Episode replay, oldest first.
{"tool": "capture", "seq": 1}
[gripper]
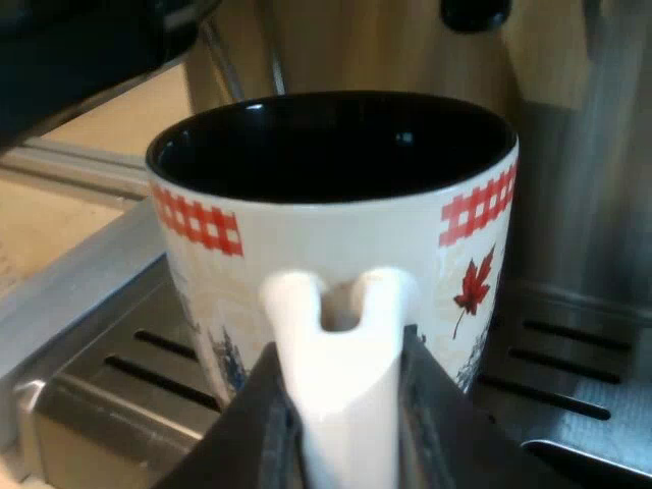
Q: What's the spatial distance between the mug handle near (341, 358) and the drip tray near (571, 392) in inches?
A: About 5.3 inches.
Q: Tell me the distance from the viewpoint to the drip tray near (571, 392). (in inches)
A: Its depth is about 8.1 inches.
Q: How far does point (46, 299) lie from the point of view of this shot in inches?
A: Approximately 11.7 inches.
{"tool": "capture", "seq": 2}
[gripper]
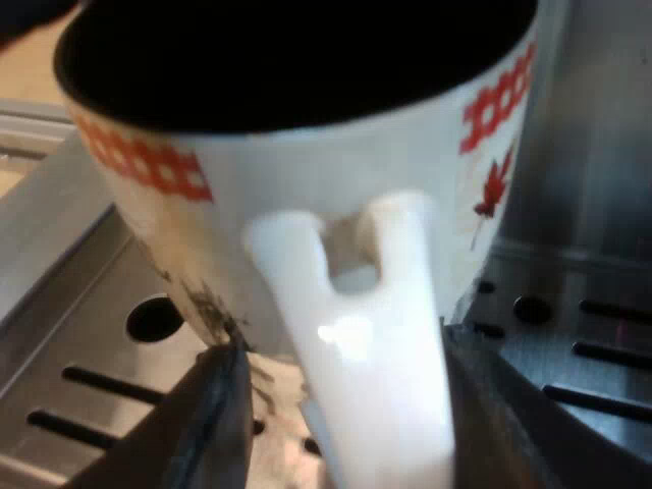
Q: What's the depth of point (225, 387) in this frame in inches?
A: About 4.0 inches.
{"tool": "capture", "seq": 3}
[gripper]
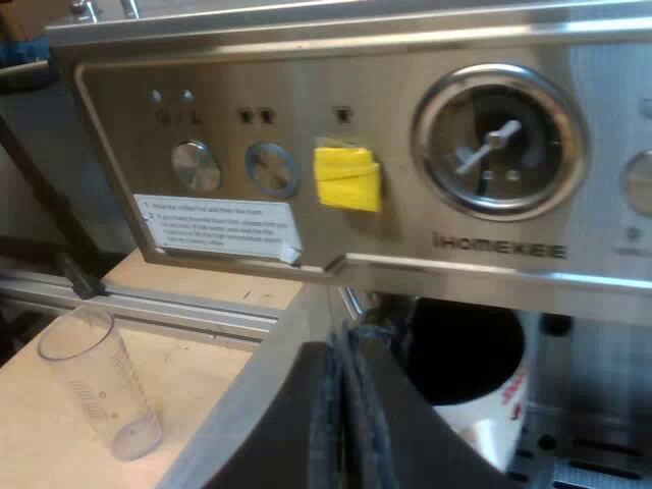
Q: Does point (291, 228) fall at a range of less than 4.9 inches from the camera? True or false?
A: False
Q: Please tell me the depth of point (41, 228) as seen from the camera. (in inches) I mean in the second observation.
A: Estimated at 9.9 inches.
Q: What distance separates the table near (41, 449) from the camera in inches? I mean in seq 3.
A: 19.9 inches, roughly.
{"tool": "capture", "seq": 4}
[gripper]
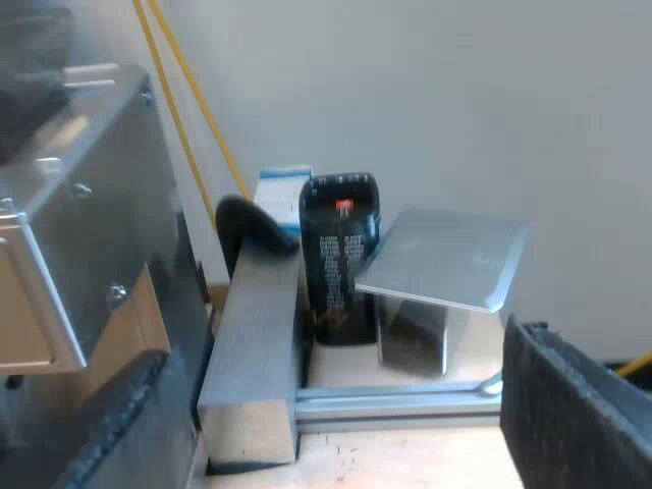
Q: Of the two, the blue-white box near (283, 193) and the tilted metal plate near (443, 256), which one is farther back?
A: Farther: the blue-white box
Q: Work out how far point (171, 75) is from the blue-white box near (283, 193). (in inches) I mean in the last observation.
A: 12.6 inches or so.
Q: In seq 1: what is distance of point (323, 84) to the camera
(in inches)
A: Point (323, 84) sits about 9.3 inches away.
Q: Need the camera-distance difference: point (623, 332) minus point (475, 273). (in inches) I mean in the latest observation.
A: Depth difference is 29.8 inches.
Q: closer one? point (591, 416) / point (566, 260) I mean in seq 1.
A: point (591, 416)
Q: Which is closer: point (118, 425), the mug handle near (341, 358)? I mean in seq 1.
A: The mug handle near (341, 358) is closest.
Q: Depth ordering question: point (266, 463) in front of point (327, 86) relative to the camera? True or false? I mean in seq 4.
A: True
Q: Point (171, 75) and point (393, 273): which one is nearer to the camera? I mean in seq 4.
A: Point (393, 273) sits closer.
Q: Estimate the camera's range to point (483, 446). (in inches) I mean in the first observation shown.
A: Approximately 2.9 inches.
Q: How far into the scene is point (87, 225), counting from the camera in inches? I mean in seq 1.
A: About 17.9 inches.
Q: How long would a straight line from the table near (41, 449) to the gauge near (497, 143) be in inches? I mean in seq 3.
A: ~18.7 inches
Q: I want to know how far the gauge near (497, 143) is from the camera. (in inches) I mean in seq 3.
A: Around 6.6 inches.
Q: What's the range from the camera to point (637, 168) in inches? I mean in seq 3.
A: Close to 6.1 inches.
